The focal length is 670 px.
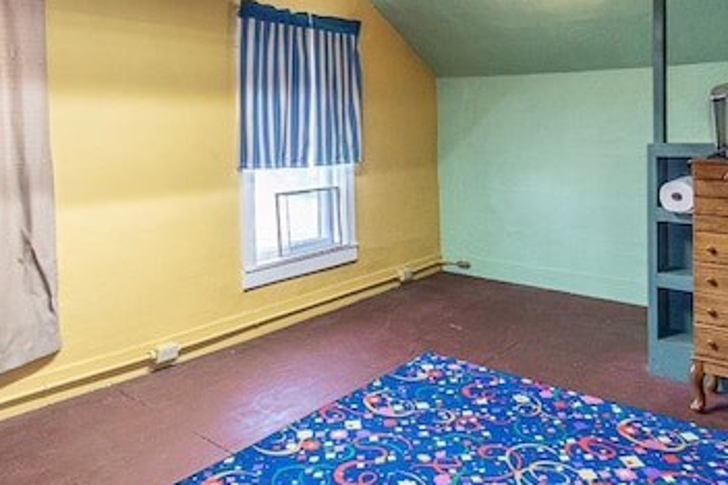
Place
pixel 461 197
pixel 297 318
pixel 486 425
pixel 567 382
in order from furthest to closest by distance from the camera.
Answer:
pixel 461 197
pixel 297 318
pixel 567 382
pixel 486 425

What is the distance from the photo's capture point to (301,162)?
15.8 ft

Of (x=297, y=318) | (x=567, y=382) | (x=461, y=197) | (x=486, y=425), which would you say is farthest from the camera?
(x=461, y=197)

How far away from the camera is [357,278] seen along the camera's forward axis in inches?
216

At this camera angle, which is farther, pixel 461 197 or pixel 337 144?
pixel 461 197

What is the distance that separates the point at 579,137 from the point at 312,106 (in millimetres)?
2256

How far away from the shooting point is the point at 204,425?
317 cm

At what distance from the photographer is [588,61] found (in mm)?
5313

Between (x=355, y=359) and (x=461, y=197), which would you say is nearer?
(x=355, y=359)

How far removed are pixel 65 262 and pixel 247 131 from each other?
151cm

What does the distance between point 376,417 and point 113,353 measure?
5.03 ft

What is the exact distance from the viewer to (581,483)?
269 centimetres

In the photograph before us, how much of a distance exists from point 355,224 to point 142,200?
2.06 m

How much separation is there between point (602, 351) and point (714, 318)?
1022 millimetres

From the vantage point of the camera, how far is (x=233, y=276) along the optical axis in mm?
4386

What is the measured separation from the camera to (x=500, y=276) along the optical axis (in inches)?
244

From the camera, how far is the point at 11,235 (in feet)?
10.2

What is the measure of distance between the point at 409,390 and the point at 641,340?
5.80 ft

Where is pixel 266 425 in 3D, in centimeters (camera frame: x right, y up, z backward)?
(-47, -87, -318)

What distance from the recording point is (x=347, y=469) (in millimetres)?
2773

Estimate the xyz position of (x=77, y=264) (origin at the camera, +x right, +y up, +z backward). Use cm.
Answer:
(-154, -12, -344)

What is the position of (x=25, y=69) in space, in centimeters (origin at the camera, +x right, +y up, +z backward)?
(-165, 84, -308)
